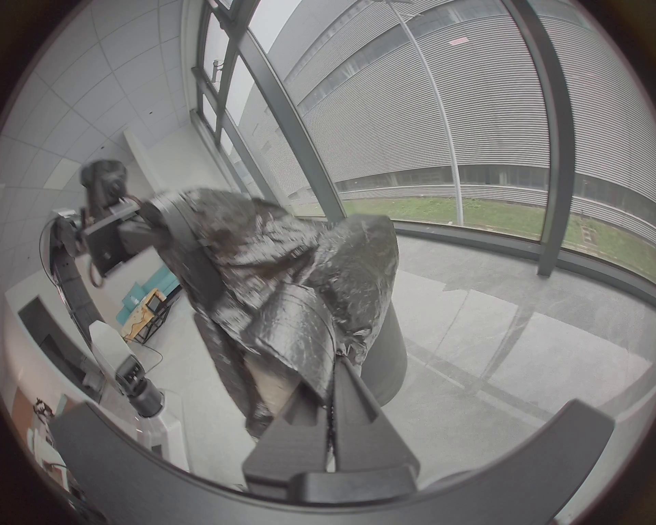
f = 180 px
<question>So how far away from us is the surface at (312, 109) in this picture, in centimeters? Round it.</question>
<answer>100 cm from the camera.</answer>
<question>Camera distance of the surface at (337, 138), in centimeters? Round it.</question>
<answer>It's 107 cm away.</answer>
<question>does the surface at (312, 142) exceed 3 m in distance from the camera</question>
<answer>No.</answer>
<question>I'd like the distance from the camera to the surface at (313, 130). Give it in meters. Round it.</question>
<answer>1.15 m from the camera.</answer>
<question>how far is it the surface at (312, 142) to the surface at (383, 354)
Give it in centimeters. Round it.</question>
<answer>About 152 cm.</answer>
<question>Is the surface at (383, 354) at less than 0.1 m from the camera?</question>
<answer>No.</answer>
